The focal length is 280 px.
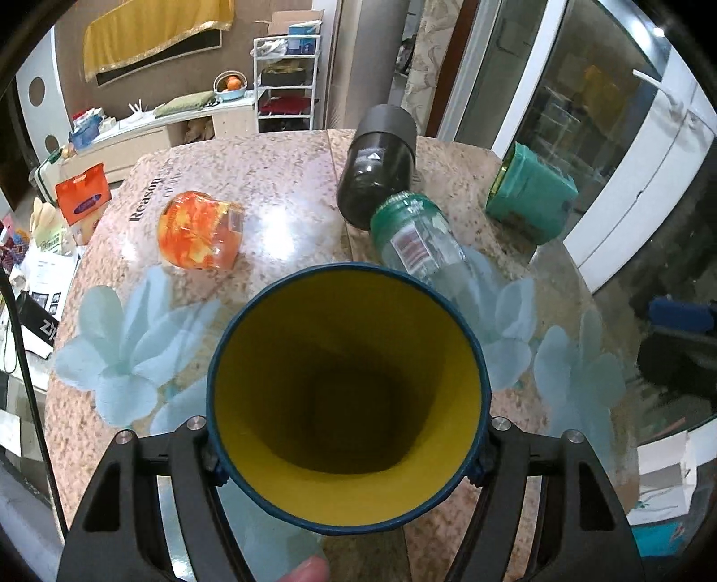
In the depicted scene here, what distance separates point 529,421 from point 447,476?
0.183 metres

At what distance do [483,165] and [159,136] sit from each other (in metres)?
1.789

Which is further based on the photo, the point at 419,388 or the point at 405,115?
the point at 405,115

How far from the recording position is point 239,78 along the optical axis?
1127 millimetres

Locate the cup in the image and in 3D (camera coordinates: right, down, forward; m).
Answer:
[347,398], at (-0.003, 0.058, 0.152)

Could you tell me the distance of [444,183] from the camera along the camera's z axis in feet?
1.094

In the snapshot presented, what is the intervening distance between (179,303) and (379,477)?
202 mm

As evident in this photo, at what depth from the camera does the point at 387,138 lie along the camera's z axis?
0.237 metres

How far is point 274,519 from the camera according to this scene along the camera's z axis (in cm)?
12.9

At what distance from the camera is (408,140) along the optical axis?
256mm

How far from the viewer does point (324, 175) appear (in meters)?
0.307

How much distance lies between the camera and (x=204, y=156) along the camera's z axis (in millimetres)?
315

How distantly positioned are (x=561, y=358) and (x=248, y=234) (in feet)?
1.099

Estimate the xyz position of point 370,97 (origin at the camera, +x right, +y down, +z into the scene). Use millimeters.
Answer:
(95, -1067, 1182)

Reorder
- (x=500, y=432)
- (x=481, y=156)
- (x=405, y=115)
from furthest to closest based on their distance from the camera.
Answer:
(x=481, y=156)
(x=405, y=115)
(x=500, y=432)

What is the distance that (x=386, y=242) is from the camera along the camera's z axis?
0.206 m

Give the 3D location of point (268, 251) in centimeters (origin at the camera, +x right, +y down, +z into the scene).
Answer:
(-7.6, -4.2, 23.7)

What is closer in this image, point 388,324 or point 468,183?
point 388,324
